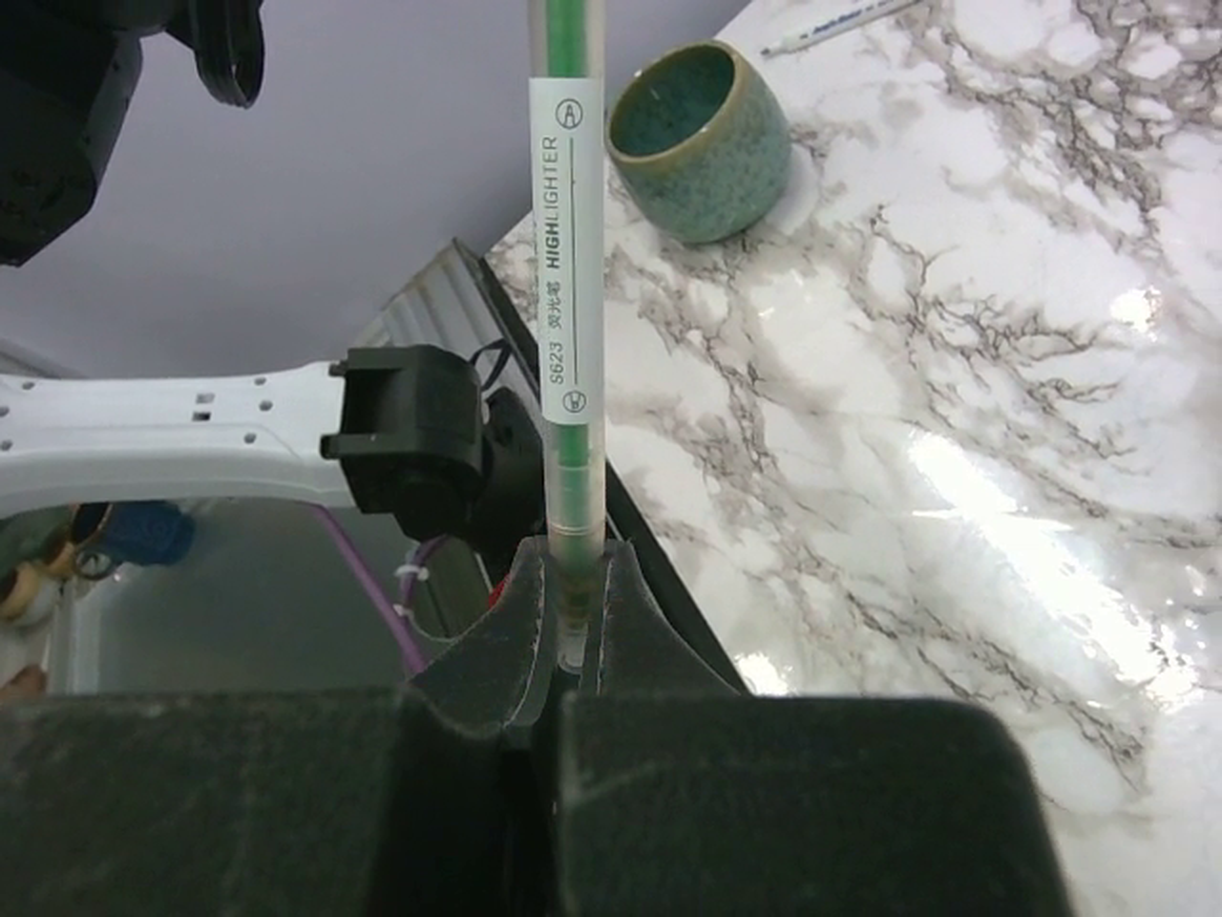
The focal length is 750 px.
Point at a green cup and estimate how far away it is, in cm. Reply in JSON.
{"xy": [694, 180], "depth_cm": 43.4}
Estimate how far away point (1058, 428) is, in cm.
33.6
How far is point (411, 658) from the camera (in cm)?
48.1
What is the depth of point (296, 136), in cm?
55.1
